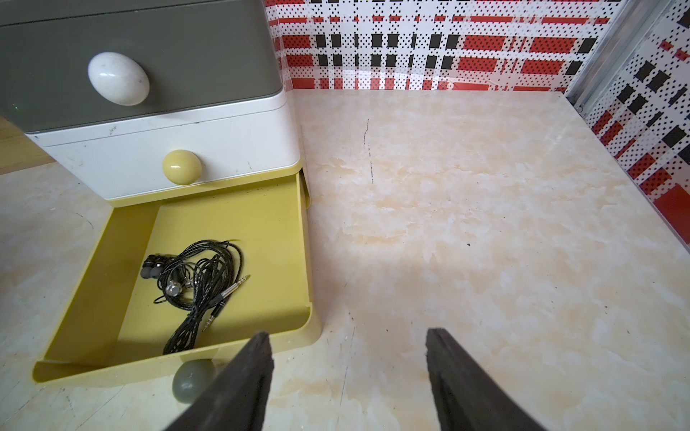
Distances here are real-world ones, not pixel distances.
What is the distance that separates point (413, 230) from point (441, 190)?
0.075 m

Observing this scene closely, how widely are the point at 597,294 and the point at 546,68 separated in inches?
16.10

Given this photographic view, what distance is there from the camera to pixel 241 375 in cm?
7.7

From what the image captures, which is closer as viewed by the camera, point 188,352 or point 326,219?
point 188,352

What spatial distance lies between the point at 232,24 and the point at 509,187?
34.7 cm

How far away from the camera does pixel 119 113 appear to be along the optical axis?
18.3 centimetres

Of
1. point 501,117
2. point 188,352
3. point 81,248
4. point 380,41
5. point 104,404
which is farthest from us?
point 380,41

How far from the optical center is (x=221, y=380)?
0.071m

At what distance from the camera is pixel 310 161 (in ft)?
1.214

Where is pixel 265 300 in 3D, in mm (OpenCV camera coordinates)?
(-85, 85, 249)

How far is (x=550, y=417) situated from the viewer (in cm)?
18.9

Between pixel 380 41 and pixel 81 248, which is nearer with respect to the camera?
pixel 81 248

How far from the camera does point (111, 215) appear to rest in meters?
0.245

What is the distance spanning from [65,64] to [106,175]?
0.093 metres

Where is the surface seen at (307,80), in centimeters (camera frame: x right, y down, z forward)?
(-8.7, -26.6, 52.3)

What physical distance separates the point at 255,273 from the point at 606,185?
1.510ft

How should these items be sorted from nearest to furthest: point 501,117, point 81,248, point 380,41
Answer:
point 81,248 → point 501,117 → point 380,41

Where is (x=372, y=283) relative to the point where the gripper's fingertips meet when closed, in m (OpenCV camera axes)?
(0.026, 0.020, 0.162)

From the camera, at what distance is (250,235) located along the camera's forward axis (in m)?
0.290

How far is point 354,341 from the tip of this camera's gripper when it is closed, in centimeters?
14.5

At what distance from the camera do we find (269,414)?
0.648 ft

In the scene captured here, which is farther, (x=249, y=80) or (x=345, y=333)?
(x=345, y=333)

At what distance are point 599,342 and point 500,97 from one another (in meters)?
0.393

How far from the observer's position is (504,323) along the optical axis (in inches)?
9.05

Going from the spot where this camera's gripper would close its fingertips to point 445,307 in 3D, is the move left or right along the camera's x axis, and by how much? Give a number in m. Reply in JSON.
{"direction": "right", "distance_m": 0.097}

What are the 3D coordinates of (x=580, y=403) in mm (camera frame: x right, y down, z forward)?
(187, 143, 193)

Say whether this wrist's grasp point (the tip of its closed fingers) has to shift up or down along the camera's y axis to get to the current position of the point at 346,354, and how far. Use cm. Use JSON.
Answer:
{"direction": "down", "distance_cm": 7.0}
